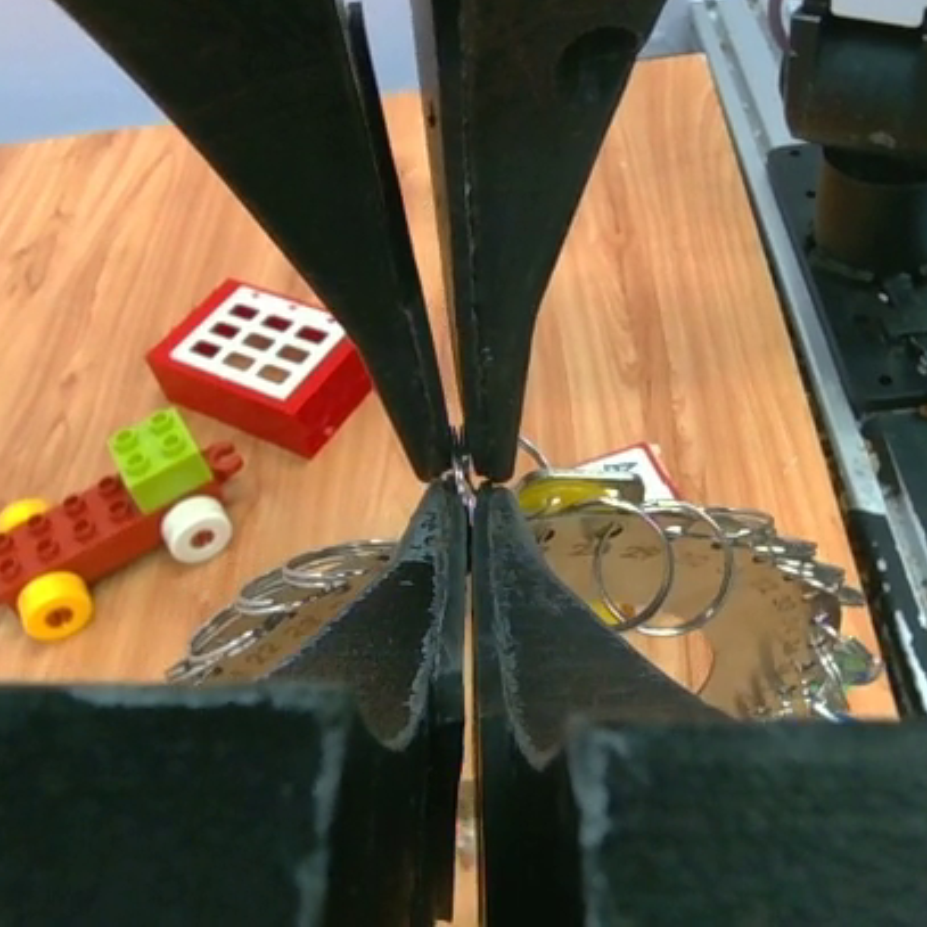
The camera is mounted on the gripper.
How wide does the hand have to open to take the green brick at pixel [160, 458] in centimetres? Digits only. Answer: 3.1
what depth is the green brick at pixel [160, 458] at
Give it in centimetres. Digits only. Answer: 40.7
